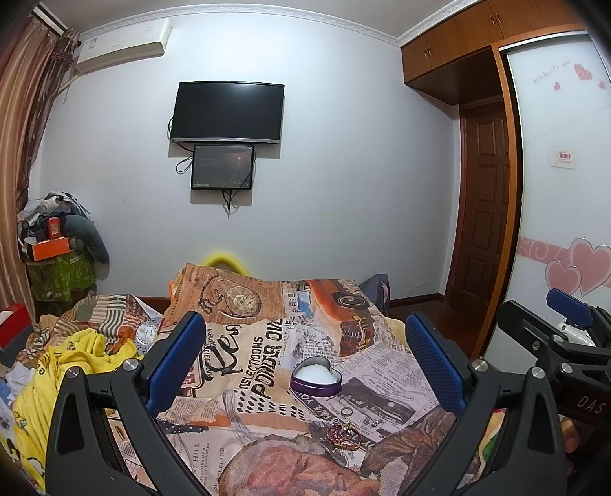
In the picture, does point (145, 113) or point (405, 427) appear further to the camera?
point (145, 113)

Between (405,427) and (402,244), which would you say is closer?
(405,427)

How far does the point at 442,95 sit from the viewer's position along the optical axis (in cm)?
164.2

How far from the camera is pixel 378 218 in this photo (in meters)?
1.839

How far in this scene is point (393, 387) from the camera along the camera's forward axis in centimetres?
42.2

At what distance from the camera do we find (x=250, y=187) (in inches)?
58.33

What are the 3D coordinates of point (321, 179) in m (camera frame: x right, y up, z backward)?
(0.109, 0.478, -1.650)

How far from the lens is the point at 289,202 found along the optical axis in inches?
64.05

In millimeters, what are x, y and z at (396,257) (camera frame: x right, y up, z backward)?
(784, -80, -1974)

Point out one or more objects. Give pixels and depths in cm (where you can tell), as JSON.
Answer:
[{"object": "small ring", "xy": [346, 412]}, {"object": "tiny stud", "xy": [375, 423], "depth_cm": 32.2}, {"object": "purple heart-shaped box", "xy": [316, 377], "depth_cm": 44.9}, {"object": "printed bedspread", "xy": [265, 345], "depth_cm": 54.4}]

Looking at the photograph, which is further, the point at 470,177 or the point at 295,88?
the point at 470,177

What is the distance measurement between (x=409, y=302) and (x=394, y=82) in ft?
6.684

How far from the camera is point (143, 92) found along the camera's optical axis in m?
1.153

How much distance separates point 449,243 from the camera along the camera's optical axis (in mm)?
2108

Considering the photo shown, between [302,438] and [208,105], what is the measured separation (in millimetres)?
1671

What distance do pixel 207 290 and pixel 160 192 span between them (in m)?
1.008

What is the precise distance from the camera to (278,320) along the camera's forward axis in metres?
0.638

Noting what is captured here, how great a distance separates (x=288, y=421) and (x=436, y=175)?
2.242m
